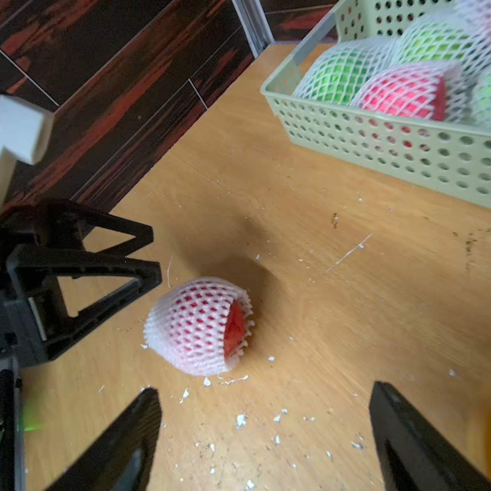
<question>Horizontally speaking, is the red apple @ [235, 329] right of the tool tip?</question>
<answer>No.</answer>
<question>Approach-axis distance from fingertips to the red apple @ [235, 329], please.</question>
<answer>~11.6 centimetres.</answer>
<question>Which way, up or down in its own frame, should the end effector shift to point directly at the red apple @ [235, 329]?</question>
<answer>Down.</answer>
